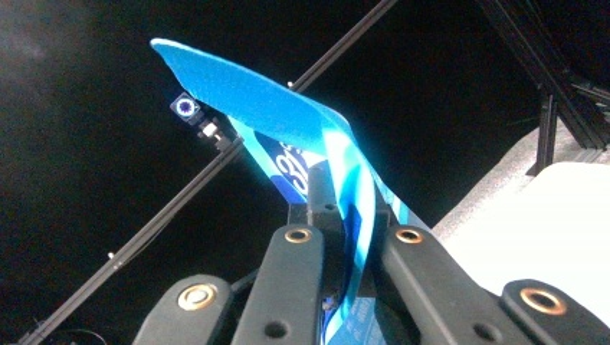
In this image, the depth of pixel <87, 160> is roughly 100.2 centimetres.
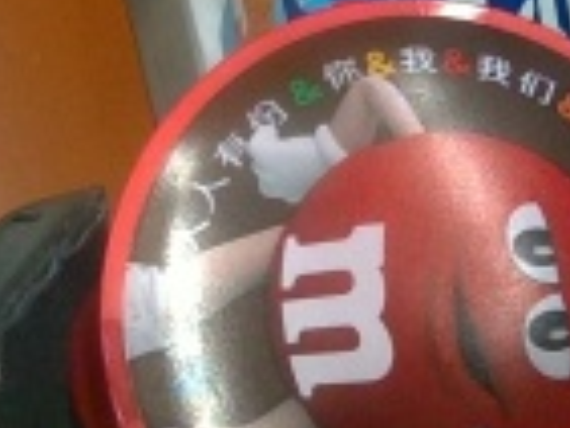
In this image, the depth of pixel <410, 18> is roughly 8.4 centimetres.
